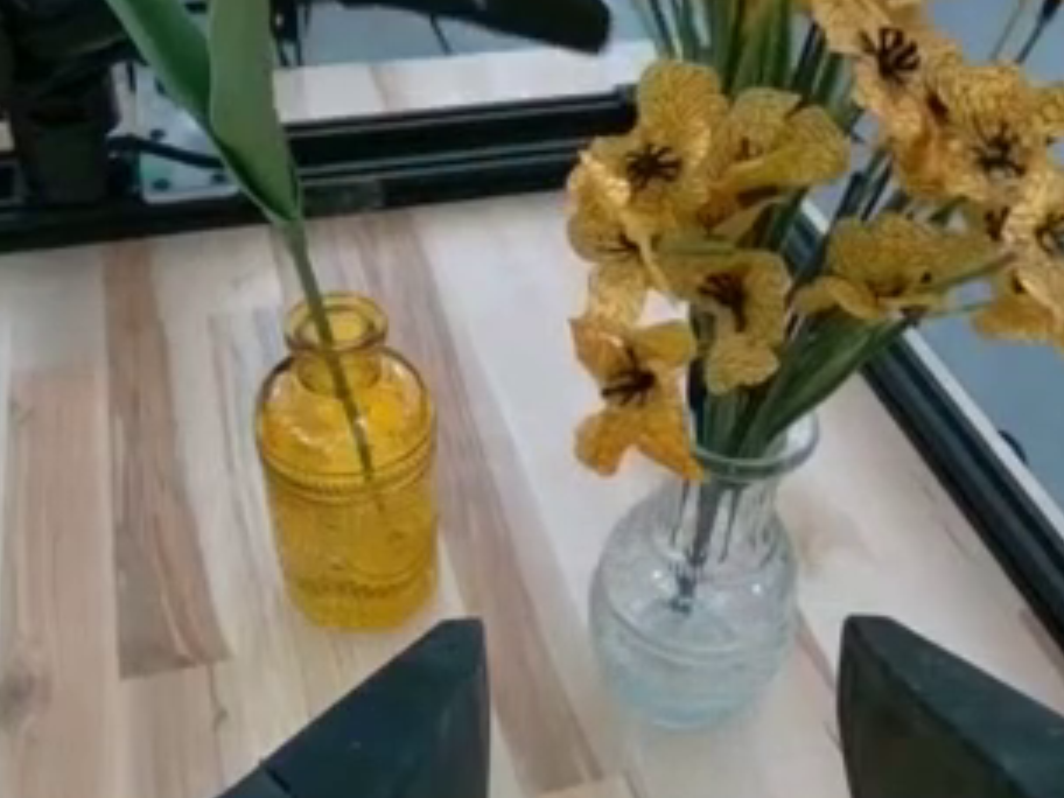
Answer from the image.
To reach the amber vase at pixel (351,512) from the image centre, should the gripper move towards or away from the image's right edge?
away from
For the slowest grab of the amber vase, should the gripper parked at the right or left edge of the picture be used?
right
